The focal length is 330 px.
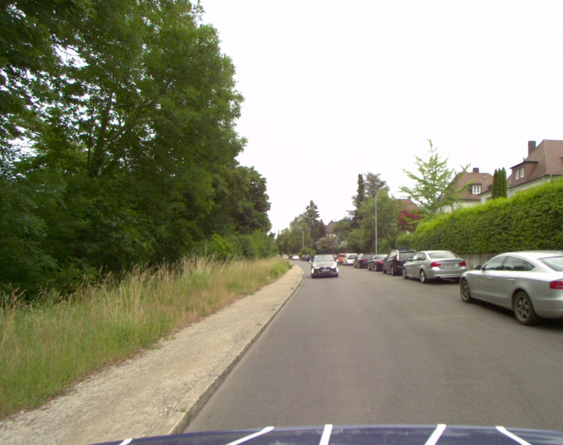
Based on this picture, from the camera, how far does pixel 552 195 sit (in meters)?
10.4

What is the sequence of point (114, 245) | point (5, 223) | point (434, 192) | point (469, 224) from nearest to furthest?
1. point (5, 223)
2. point (114, 245)
3. point (469, 224)
4. point (434, 192)

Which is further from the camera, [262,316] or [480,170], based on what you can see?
[480,170]

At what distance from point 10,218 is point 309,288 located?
10.4 metres

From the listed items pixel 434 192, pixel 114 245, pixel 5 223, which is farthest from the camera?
pixel 434 192

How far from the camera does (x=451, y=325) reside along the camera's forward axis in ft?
21.2

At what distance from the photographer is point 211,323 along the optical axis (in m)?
7.57

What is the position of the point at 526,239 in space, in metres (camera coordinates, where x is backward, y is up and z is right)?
(-11.30, -0.61, 9.18)

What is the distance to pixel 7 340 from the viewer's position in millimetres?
4664

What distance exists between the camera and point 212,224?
25.8 metres

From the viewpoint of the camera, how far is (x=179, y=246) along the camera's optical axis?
18256 mm

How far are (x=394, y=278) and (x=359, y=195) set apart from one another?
144 ft

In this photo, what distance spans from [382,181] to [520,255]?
54.2 m

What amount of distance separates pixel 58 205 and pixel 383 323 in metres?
9.50

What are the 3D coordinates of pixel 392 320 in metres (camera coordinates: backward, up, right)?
(-7.19, -2.24, 2.56)

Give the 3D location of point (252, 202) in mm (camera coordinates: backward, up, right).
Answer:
(-34917, 1863, -2600)

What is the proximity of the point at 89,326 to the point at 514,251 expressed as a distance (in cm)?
1373

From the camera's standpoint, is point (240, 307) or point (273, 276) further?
point (273, 276)

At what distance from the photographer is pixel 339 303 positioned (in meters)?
10.3

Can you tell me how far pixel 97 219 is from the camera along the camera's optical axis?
11896 millimetres

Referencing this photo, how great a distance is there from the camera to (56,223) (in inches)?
427

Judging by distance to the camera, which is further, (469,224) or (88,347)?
(469,224)

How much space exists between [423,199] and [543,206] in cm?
2769
